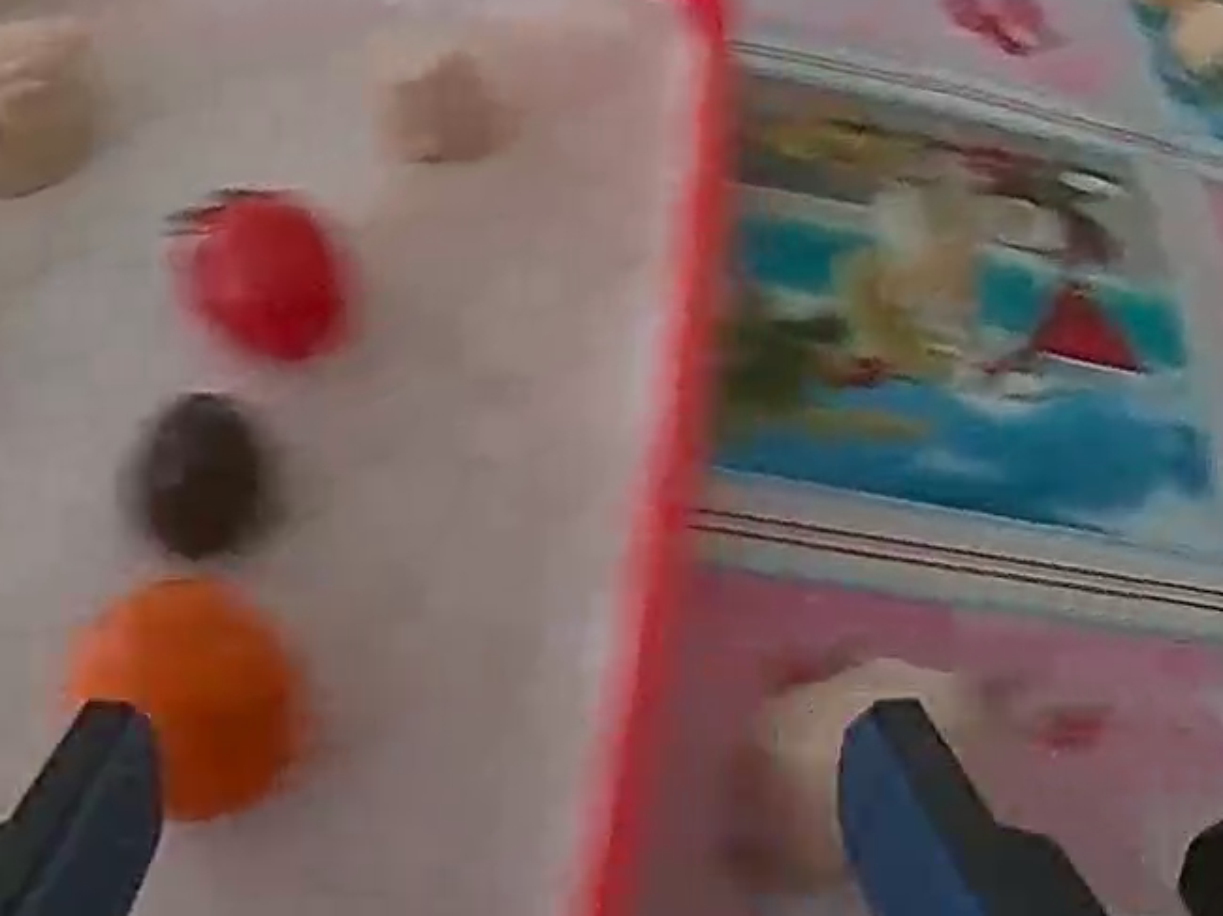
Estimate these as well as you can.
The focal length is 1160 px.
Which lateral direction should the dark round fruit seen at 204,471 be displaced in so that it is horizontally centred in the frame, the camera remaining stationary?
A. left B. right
B
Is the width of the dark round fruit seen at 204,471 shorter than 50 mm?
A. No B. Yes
B
